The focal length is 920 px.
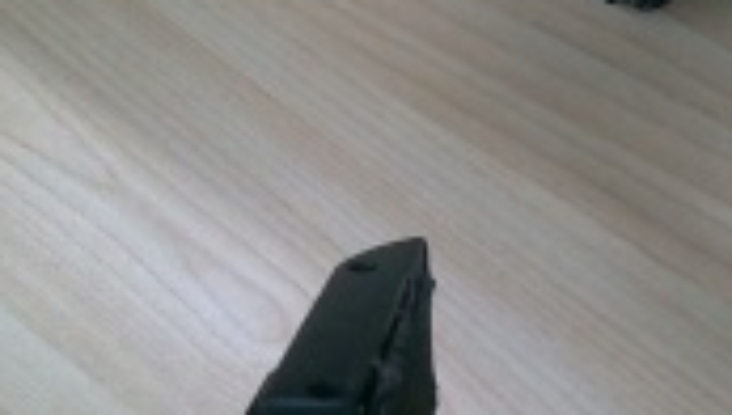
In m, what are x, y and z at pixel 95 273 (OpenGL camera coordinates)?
(-0.060, -0.015, -0.223)

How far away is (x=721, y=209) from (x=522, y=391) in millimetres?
55

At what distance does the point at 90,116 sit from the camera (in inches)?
9.01

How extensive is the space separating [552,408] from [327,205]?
65 millimetres

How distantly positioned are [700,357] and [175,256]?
11.7 centimetres

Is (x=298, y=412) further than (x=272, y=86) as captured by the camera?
No

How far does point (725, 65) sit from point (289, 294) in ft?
0.342

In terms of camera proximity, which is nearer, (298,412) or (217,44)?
(298,412)

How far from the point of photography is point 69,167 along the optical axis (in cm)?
22.9

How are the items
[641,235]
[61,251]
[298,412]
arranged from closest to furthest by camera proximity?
[298,412]
[641,235]
[61,251]

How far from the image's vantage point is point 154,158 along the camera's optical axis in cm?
22.1

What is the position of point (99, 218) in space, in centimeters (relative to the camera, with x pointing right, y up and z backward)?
(-5.9, -0.3, -22.4)

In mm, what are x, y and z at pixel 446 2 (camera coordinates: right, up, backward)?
(18, 45, -203)

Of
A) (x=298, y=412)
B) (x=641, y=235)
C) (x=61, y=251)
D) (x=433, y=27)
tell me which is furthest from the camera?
(x=61, y=251)

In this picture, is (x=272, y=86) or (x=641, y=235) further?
(x=272, y=86)

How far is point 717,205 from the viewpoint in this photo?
0.578 ft

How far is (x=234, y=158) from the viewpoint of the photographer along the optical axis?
0.215m

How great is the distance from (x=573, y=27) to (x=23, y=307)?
0.460ft

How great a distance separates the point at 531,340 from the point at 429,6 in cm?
7.6

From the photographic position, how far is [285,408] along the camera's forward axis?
74 millimetres

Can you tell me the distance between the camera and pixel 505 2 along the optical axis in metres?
0.198

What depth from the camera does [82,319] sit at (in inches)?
8.74

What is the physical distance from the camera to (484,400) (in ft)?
0.614
